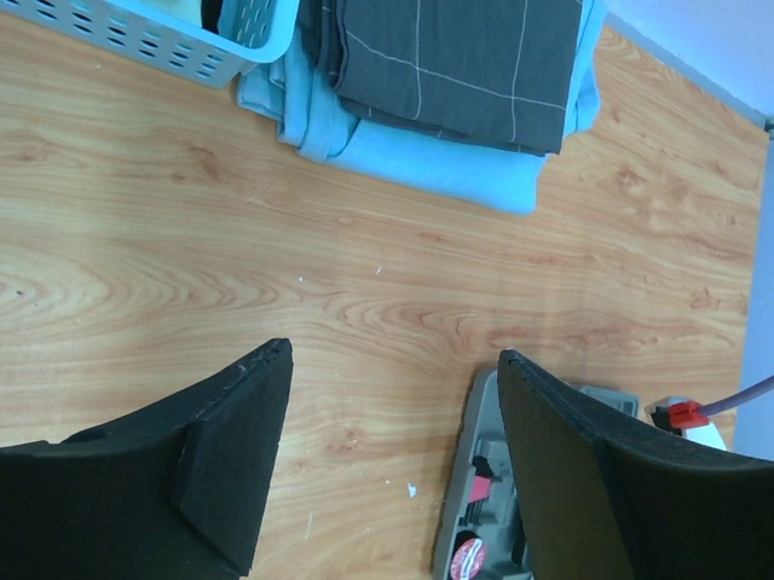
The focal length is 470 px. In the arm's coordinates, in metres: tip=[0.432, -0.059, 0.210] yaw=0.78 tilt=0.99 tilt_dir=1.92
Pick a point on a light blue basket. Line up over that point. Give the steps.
Light blue basket: pixel (256, 27)
Going straight down, the gripper lands at: (238, 317)
Offset right in the picture ≈ -0.010 m, ignoring height (the point only appears right of the landing spot because of the viewpoint)
Offset up in the picture ≈ 0.160 m
Picture right, in the arm's axes = (cos(yaw), sin(yaw)) = (cos(0.78), sin(0.78)) = (0.711, 0.703)
Picture up, in the arm's axes = (-sin(yaw), cos(yaw)) = (-0.703, 0.711)
Move = offset right × picture right + offset up × picture up = -0.010 × (0.711, 0.703) + 0.160 × (-0.703, 0.711) = (-0.120, 0.107) m
Goal = tip + move = (0.432, -0.059) + (-0.120, 0.107) = (0.312, 0.048) m
Length of the move = √((-0.120)² + 0.107²) = 0.161 m
Lined up to begin with (within 0.02 m)? 0.161 ≥ 0.02, so no
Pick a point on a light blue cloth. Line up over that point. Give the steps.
Light blue cloth: pixel (286, 91)
Going straight down, the gripper lands at: (238, 317)
Offset right in the picture ≈ 0.017 m
Offset up in the picture ≈ 0.142 m
Picture right, in the arm's axes = (cos(yaw), sin(yaw)) = (cos(0.78), sin(0.78)) = (0.711, 0.703)
Picture up, in the arm's axes = (-sin(yaw), cos(yaw)) = (-0.703, 0.711)
Move = offset right × picture right + offset up × picture up = 0.017 × (0.711, 0.703) + 0.142 × (-0.703, 0.711) = (-0.088, 0.113) m
Goal = tip + move = (0.432, -0.059) + (-0.088, 0.113) = (0.344, 0.054) m
Length of the move = √((-0.088)² + 0.113²) = 0.143 m
Lined up to begin with (within 0.02 m)? 0.143 ≥ 0.02, so no
